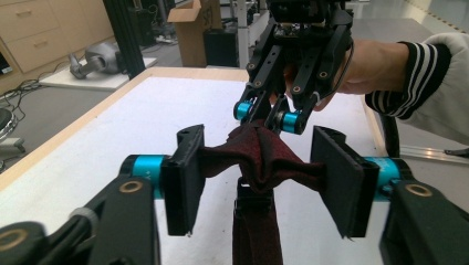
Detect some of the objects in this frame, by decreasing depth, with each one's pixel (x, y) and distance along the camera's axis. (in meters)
black box: [141, 19]; 2.982 m
wooden drawer cabinet: [30, 53]; 2.299 m
wooden drawer cabinet: [21, 20]; 2.203 m
black box: [220, 44]; 2.071 m
cardboard box: [190, 20]; 2.017 m

